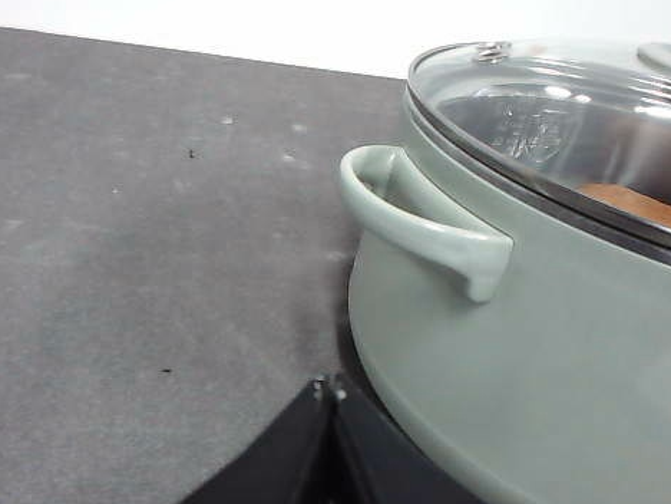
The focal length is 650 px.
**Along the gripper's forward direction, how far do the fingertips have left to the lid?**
~21.7 cm

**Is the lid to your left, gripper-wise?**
no

